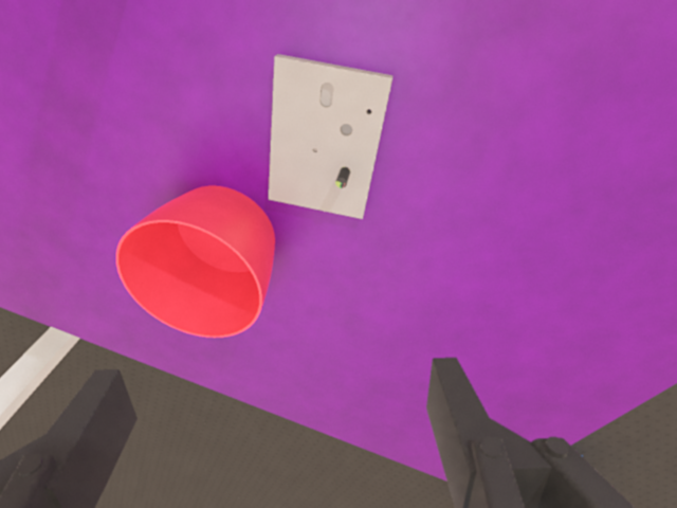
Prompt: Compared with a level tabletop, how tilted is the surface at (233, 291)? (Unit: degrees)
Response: 79

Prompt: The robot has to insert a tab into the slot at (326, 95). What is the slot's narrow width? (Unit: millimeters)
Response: 14

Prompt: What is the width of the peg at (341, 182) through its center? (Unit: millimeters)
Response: 13

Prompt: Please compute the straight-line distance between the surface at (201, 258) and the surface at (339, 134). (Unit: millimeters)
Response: 294

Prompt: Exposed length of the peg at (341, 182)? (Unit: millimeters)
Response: 29

